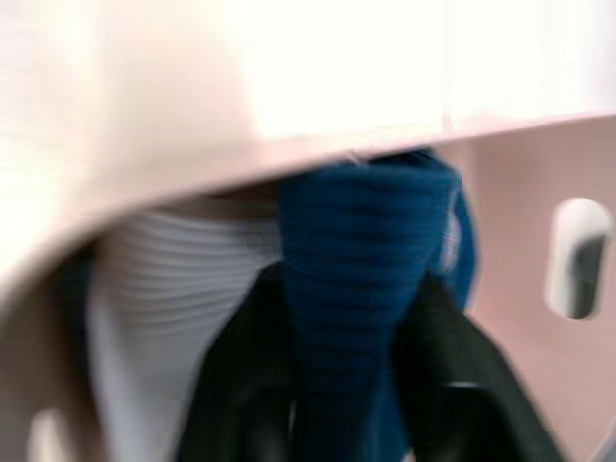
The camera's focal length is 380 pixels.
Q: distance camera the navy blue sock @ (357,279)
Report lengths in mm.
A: From where the picture was taken, the navy blue sock @ (357,279) is about 59 mm away.
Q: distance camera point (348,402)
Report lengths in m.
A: The distance between the lens and point (348,402) is 0.066 m.
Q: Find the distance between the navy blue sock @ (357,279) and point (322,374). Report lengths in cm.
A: A straight line from the navy blue sock @ (357,279) to point (322,374) would be 1.8 cm long.
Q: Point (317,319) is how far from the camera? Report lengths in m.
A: The camera sees point (317,319) at a depth of 0.061 m.
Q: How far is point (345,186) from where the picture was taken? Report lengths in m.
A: Point (345,186) appears at a camera distance of 0.057 m.
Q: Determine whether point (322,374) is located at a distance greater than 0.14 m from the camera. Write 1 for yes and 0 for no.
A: 0
